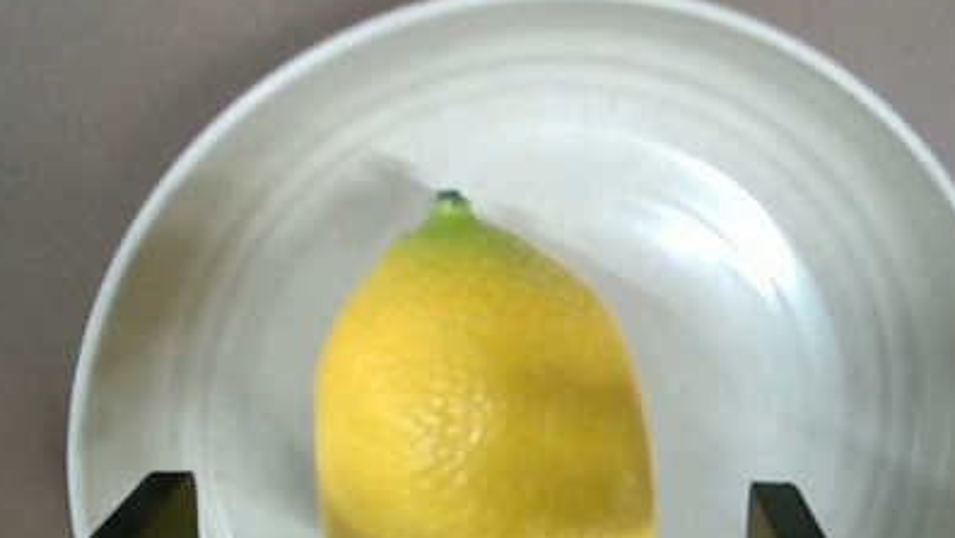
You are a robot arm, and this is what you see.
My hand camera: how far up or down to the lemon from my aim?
A correction of 1.0cm up.
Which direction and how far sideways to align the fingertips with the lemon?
It's 0.2cm right.
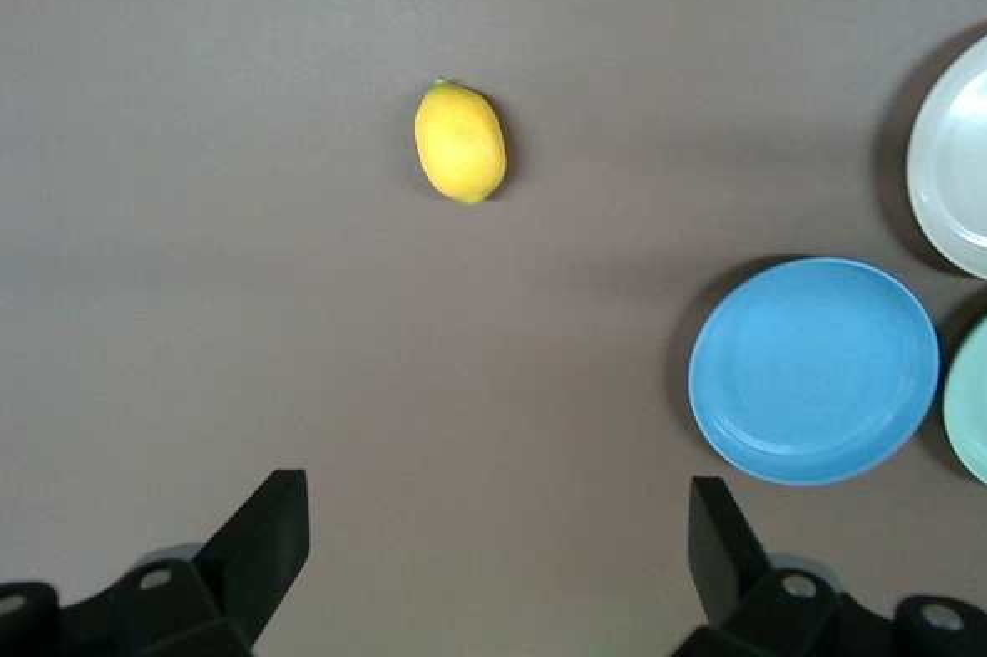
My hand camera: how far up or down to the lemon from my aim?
A correction of 12.8cm up.
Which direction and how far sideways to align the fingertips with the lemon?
It's 4.7cm left.
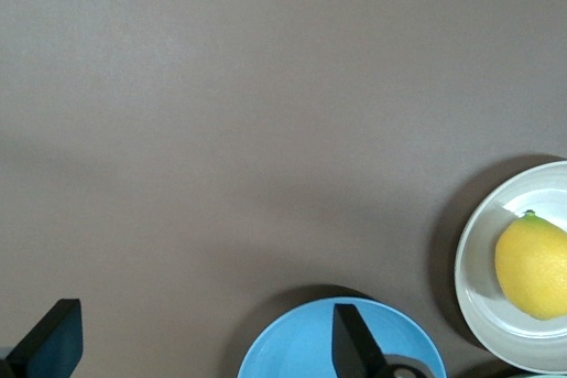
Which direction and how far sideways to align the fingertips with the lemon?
It's 26.3cm right.
